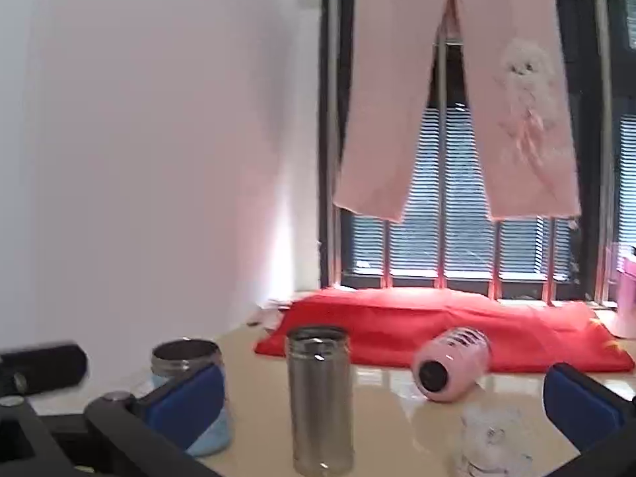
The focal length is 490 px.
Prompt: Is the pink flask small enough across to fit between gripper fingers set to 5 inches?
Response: yes

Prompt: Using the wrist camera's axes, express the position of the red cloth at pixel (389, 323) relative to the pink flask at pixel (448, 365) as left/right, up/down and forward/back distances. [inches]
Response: 3 inches left, 0 inches up, 12 inches forward

